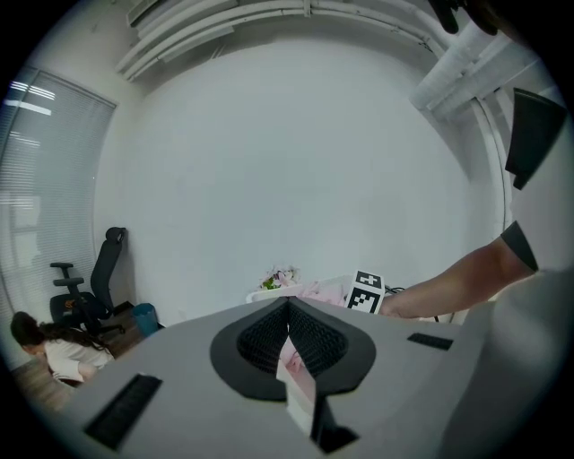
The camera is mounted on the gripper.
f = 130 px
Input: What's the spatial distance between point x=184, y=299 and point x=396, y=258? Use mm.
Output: 1276 millimetres.
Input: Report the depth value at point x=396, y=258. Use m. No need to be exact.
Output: 0.58 metres.
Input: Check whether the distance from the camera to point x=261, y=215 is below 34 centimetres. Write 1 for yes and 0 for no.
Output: 0
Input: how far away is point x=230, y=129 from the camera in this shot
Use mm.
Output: 598 millimetres.
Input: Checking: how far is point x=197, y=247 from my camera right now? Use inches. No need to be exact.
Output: 27 inches.
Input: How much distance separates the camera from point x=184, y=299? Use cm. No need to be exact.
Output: 70 centimetres.
